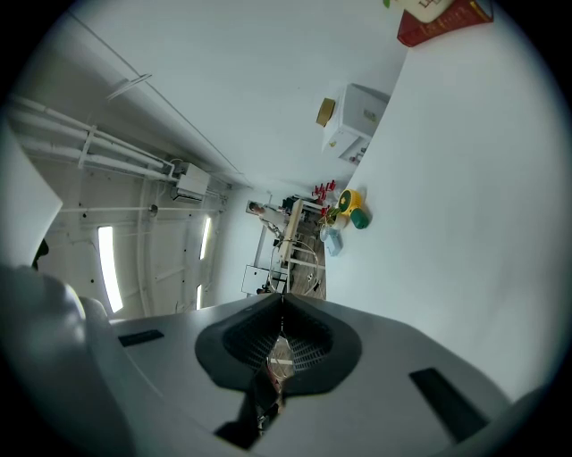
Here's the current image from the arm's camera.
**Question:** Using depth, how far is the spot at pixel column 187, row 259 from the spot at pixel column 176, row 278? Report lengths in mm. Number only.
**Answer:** 704

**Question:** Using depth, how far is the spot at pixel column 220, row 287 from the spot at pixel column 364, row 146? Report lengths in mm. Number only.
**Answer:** 6081

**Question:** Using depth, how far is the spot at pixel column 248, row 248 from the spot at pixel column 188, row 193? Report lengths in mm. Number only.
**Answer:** 3030

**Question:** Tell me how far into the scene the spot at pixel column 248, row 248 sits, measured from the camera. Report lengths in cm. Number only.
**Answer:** 502.4

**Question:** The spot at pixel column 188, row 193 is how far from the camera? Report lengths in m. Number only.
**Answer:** 2.510

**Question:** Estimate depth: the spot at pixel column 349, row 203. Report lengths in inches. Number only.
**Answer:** 14.0

